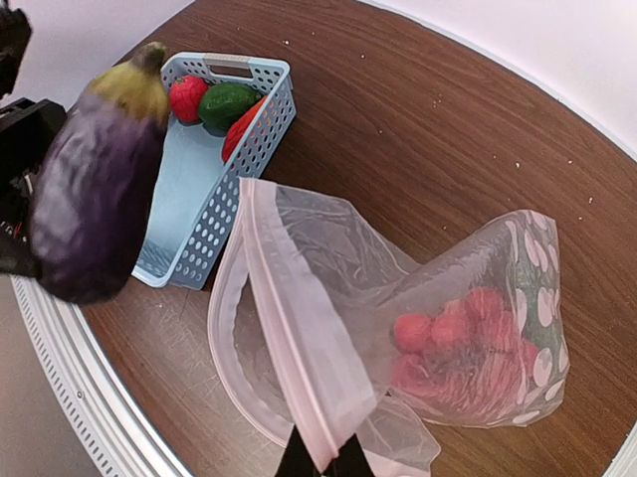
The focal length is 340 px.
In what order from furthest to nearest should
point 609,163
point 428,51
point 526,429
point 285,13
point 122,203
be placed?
point 285,13 > point 428,51 > point 609,163 > point 526,429 > point 122,203

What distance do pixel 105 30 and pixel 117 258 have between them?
70.8 cm

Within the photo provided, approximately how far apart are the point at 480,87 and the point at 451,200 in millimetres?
198

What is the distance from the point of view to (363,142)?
411 mm

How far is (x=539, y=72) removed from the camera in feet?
1.345

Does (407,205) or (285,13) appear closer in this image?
(407,205)

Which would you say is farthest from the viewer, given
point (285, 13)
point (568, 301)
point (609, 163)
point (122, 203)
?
point (285, 13)

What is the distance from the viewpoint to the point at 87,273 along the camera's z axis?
0.134 meters

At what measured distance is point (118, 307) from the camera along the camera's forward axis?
382mm

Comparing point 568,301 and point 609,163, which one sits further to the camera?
point 609,163

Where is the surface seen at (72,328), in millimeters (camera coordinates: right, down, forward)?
(-362, 133, 381)

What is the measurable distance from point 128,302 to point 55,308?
0.162 m

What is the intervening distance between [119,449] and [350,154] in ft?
1.579

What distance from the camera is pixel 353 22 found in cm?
50.4

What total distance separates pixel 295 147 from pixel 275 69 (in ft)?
0.343

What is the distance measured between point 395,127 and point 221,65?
24.8 centimetres

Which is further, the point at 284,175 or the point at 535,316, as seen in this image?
the point at 284,175

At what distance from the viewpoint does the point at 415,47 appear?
0.464 m

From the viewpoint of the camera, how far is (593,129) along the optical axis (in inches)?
14.72

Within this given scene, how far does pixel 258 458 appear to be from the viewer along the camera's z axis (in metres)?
0.299

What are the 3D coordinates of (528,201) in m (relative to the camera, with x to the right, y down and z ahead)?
(0.246, -0.042, 0.354)

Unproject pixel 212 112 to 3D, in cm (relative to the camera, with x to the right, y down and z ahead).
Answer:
(-14.3, -15.9, 40.0)

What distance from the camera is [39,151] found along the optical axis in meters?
0.164
